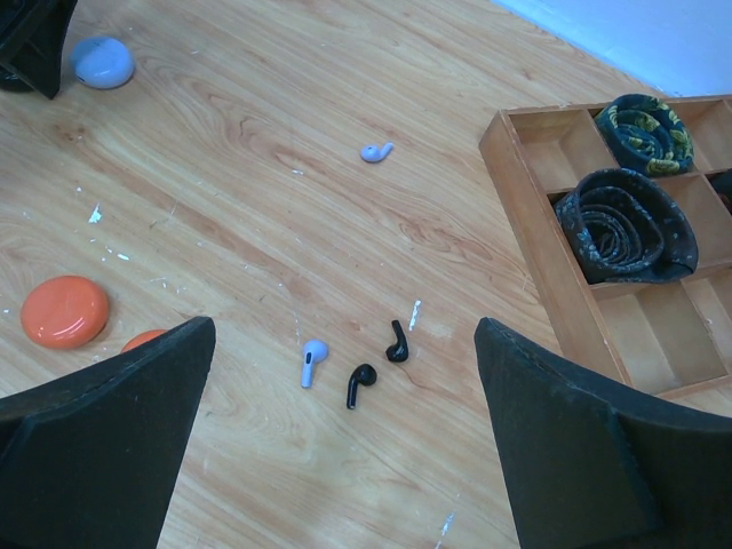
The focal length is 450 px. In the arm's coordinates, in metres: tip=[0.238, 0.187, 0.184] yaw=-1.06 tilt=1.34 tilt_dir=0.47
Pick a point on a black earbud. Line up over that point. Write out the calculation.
Black earbud: at (364, 374)
Where the gripper would land: (309, 414)
Gap right in the image: about 0.035 m
Gap up in the image: about 0.026 m
Image right, in the arm's axes = (cos(yaw), sin(yaw)) = (cos(-1.06), sin(-1.06)) = (0.489, -0.872)
Image up, in the arm's axes = (-sin(yaw), cos(yaw)) = (0.872, 0.489)
Move = gap right * image right + gap up * image up = 0.035 * (0.489, -0.872) + 0.026 * (0.872, 0.489) = (0.040, -0.018) m
New position = tip + move = (0.238, 0.187) + (0.040, -0.018) = (0.278, 0.169) m
Distance to move = sqrt(0.040^2 + (-0.018)^2) = 0.044 m
Already lined up (within 0.02 m)? 0.044 >= 0.02, so no
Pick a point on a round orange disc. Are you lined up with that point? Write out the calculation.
Round orange disc: at (64, 313)
Where the gripper would land: (309, 414)
Gap right in the image: about -0.160 m
Gap up in the image: about 0.053 m
Image right, in the arm's axes = (cos(yaw), sin(yaw)) = (cos(-1.06), sin(-1.06)) = (0.489, -0.872)
Image up, in the arm's axes = (-sin(yaw), cos(yaw)) = (0.872, 0.489)
Move = gap right * image right + gap up * image up = -0.160 * (0.489, -0.872) + 0.053 * (0.872, 0.489) = (-0.032, 0.165) m
New position = tip + move = (0.238, 0.187) + (-0.032, 0.165) = (0.206, 0.352) m
Distance to move = sqrt((-0.032)^2 + 0.165^2) = 0.168 m
Lined up (within 0.02 m)? 0.168 >= 0.02, so no
